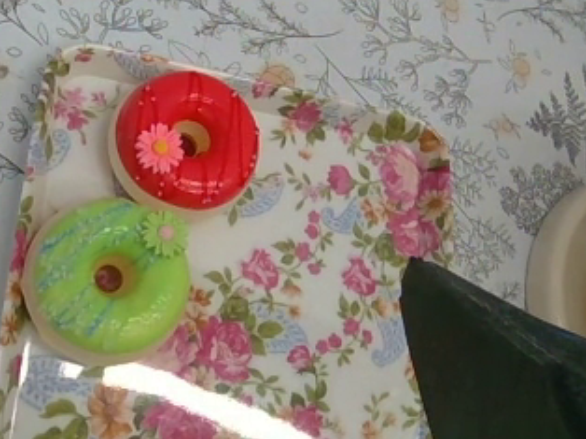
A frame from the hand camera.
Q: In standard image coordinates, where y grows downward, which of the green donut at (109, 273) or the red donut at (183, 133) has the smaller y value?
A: the red donut
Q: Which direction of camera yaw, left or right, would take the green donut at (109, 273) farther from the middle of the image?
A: right
